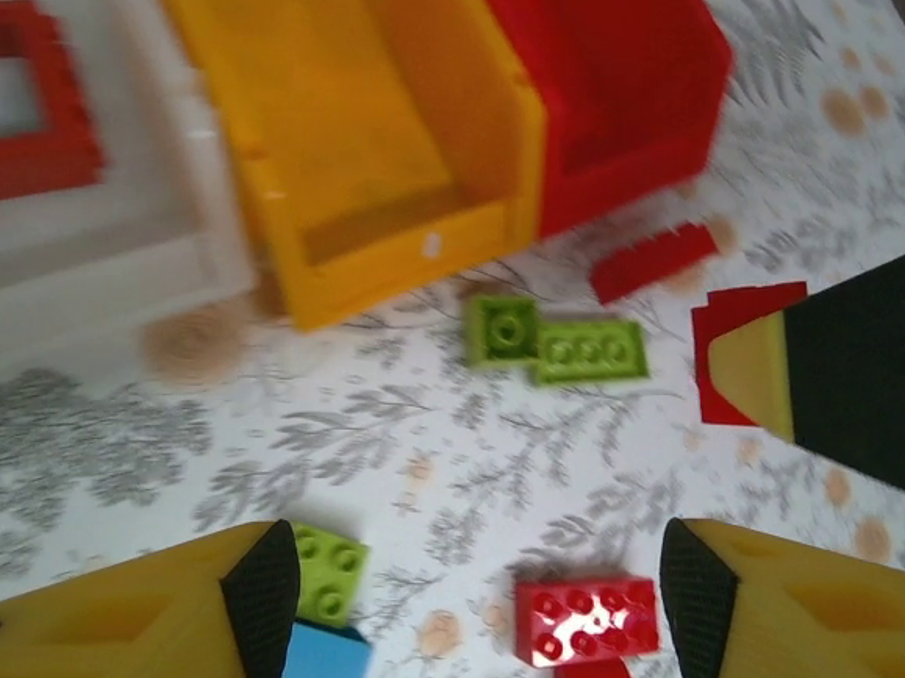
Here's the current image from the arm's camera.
| the yellow-orange bin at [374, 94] left-right relation to gripper | left |
| the green two-by-two brick at [505, 331] forward distance from tips along the gripper's axis | 188 mm |
| claw tip to the green two-by-three brick at [579, 352] distance | 219 mm |
| required lateral move for the green two-by-two brick at [505, 331] | right |
| up-down alignment to the yellow-orange bin, tool frame | 43 mm up |
| the yellow-orange bin forward offset from the fingertips along the gripper's axis | 260 mm |
